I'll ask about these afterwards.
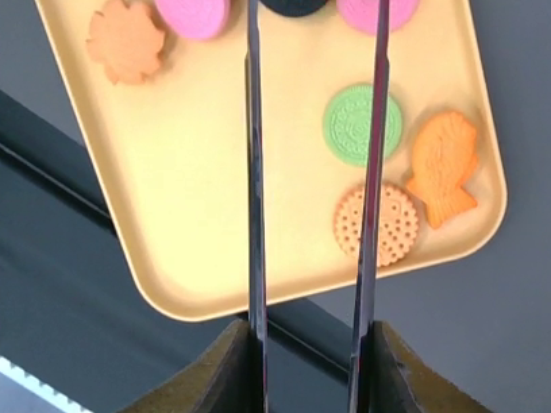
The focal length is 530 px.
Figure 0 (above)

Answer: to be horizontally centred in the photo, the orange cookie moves right.
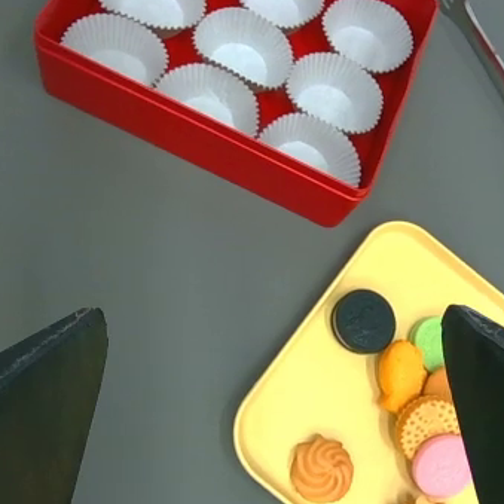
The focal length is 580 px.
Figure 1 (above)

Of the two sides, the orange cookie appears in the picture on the right.
